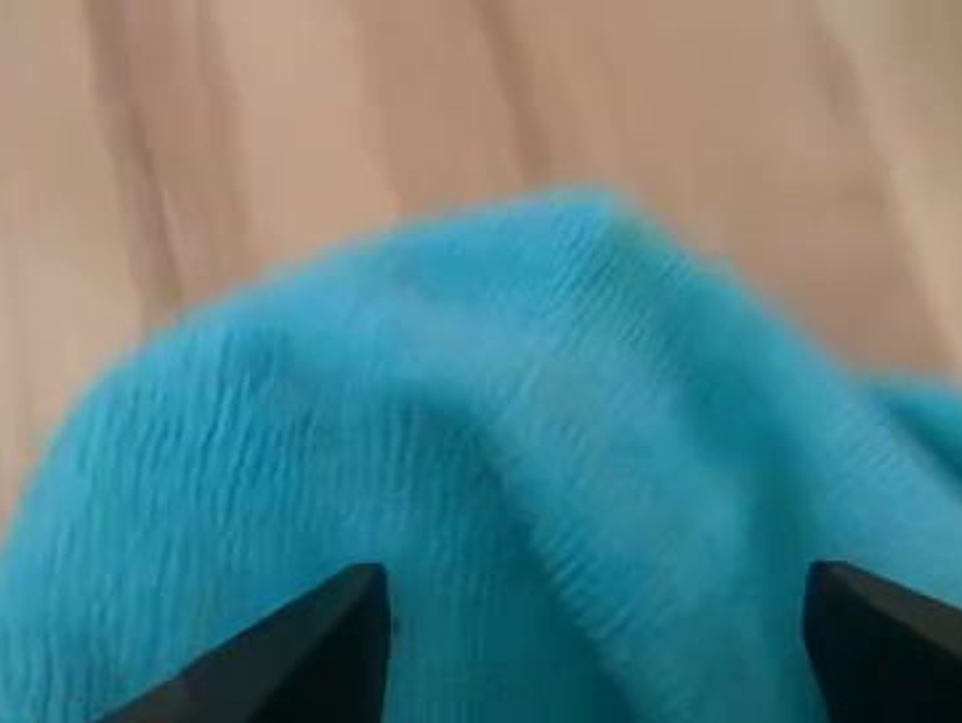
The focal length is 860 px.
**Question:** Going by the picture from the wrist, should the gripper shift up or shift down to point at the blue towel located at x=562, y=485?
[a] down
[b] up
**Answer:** b

